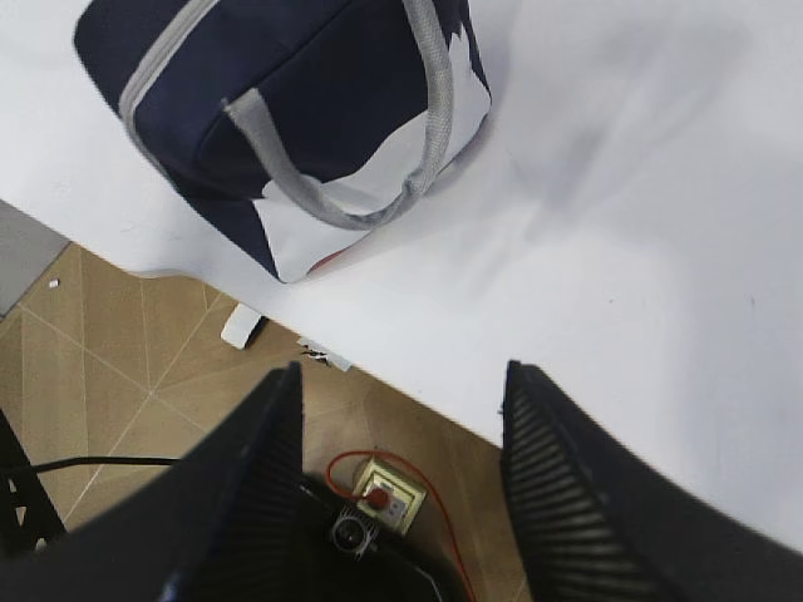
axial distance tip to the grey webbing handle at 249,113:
23.6 centimetres
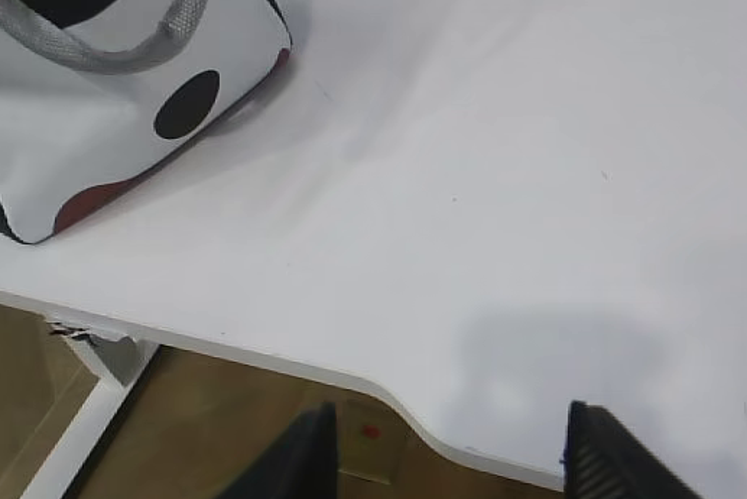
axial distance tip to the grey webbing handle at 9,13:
24.2 centimetres
